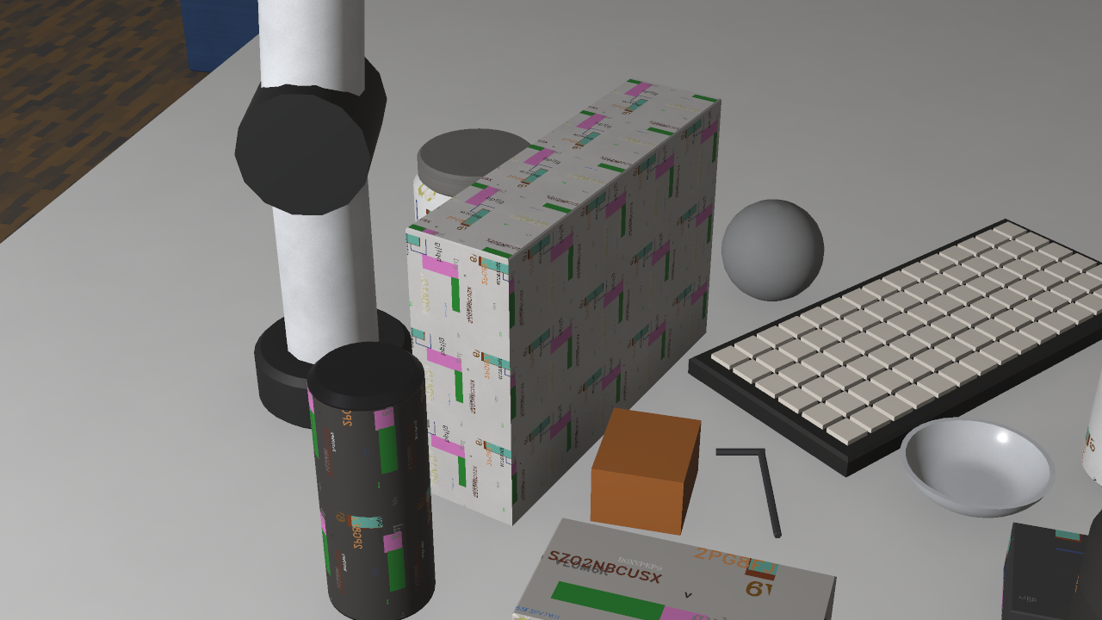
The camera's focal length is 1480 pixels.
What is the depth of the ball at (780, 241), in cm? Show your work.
Real size ≈ 6.5 cm
Edges: (736, 286), (809, 214)
Size in the image = √((809 - 736)² + (286 - 214)²) = 103 px
Depth = focal length × real size / size in the image = 1480 × 6.5 / 103 = 93.4 cm
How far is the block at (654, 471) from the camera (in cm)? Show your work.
Real size ≈ 5.4 cm
Edges: (594, 462), (695, 478)
Size in the image = √((695 - 594)² + (478 - 462)²) = 102 px
Depth = focal length × real size / size in the image = 1480 × 5.4 / 102 = 78.4 cm
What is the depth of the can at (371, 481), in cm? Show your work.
Real size ≈ 5.2 cm
Edges: (316, 484), (429, 478)
Size in the image = √((429 - 316)² + (484 - 478)²) = 113 px
Depth = focal length × real size / size in the image = 1480 × 5.2 / 113 = 68.1 cm
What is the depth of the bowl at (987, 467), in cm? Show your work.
Real size ≈ 7.9 cm
Edges: (904, 467), (1054, 467)
Size in the image = 1054 - 904 = 150 px
Depth = focal length × real size / size in the image = 1480 × 7.9 / 150 = 77.9 cm
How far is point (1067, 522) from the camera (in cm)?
78.6
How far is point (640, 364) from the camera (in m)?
0.87
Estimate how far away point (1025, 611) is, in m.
0.68
